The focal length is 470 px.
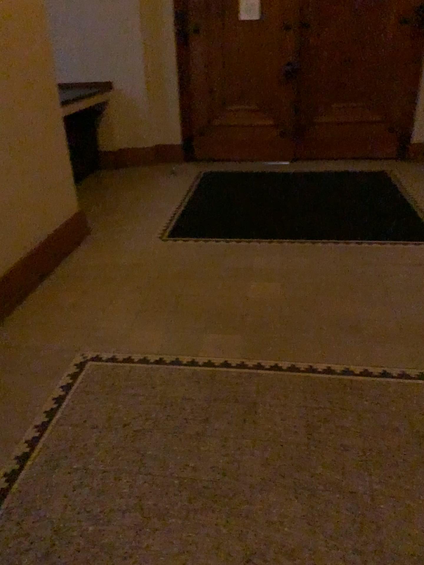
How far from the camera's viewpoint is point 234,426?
186cm

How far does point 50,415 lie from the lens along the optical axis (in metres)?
1.95

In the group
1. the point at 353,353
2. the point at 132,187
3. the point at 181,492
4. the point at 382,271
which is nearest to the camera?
the point at 181,492

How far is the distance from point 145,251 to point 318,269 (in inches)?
48.6

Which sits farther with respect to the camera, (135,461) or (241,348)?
(241,348)

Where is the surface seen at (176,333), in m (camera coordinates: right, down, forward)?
(-0.18, 0.30, 2.48)

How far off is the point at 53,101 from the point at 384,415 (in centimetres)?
280

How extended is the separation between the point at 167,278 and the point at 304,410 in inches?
55.4

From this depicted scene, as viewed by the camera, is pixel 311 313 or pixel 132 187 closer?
pixel 311 313

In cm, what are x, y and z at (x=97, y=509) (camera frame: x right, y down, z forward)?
(-37, 77, 155)

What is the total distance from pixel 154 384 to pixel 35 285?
1288mm

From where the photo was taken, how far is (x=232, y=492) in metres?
1.59

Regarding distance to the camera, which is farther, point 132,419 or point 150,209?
point 150,209

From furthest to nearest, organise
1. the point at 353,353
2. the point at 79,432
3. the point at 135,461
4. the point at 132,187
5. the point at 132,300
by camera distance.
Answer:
the point at 132,187, the point at 132,300, the point at 353,353, the point at 79,432, the point at 135,461

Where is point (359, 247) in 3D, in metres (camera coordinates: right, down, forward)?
(1.07, -0.21, 3.39)

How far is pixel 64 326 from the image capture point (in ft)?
8.41

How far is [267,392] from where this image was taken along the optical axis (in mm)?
2033

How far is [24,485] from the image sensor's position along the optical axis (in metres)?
1.64

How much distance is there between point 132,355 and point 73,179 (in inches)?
120

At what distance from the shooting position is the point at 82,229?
144 inches

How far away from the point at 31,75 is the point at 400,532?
303 centimetres

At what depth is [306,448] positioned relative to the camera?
1.75m

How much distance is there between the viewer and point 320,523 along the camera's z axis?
1.48 metres
